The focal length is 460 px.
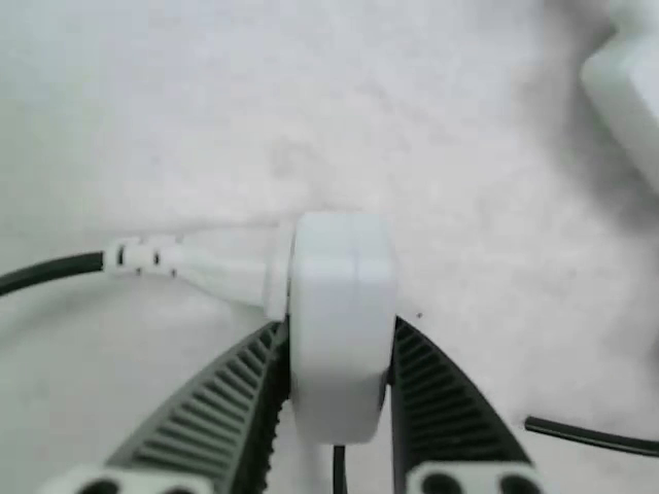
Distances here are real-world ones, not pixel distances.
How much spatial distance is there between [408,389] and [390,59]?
0.242ft

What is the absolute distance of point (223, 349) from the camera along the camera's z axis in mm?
136

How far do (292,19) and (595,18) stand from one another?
0.218 ft

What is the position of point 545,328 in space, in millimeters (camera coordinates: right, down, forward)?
(60, 23, 130)

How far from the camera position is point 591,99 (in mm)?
106

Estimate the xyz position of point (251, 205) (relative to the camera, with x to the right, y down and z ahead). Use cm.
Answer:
(-2.0, -1.1, 12.0)

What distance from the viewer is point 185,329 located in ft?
0.441

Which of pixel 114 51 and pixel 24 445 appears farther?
pixel 24 445

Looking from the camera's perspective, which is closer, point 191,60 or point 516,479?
point 516,479

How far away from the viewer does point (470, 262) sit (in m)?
0.124

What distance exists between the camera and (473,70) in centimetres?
10.6

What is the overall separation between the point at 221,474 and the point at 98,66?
9.3 cm

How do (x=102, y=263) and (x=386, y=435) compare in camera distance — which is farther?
(x=386, y=435)

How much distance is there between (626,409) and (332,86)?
0.414ft

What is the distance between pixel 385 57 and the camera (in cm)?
10.6

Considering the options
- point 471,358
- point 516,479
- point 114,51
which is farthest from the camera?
point 471,358

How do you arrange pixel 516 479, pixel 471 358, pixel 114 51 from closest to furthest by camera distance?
pixel 516 479, pixel 114 51, pixel 471 358

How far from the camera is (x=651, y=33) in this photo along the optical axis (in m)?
0.087

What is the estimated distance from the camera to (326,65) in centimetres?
10.7

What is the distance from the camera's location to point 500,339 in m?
0.131

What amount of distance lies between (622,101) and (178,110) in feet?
0.318

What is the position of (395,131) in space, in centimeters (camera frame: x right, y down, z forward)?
(1.6, -2.8, 11.2)

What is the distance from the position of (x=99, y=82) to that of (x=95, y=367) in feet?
0.271
